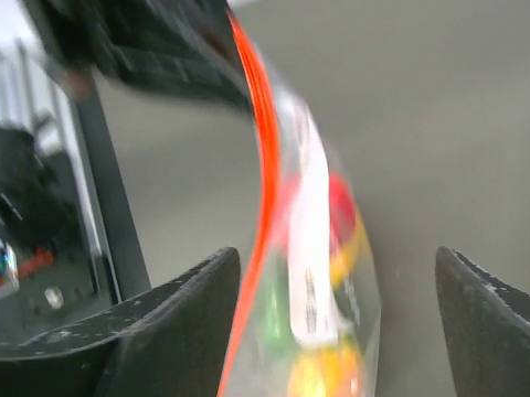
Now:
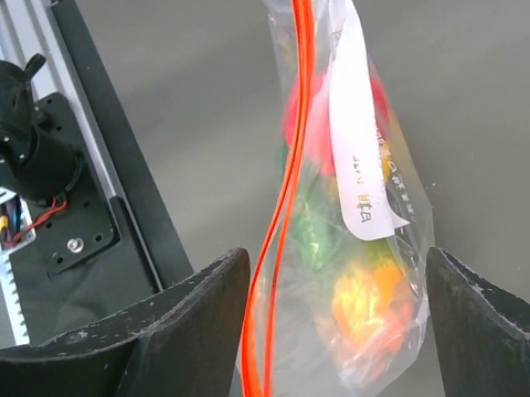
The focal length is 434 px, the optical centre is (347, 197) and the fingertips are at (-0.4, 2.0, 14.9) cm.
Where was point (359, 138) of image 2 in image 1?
[313, 255]
